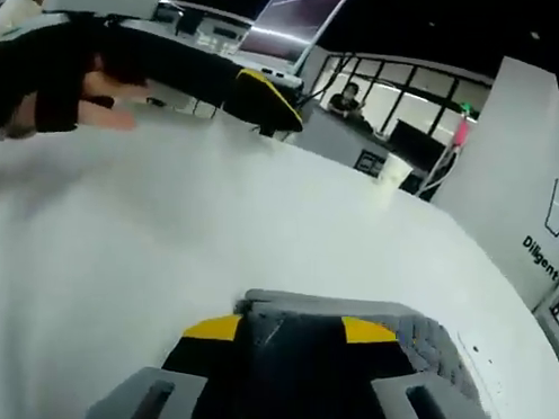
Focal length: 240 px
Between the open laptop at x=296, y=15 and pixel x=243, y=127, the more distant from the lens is pixel x=243, y=127.
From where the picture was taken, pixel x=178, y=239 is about 16 centimetres away.
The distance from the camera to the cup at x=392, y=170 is 52 centimetres.
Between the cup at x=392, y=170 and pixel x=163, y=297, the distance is 54 centimetres.
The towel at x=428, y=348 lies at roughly 12 centimetres from the camera.
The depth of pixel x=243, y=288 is 15 centimetres.
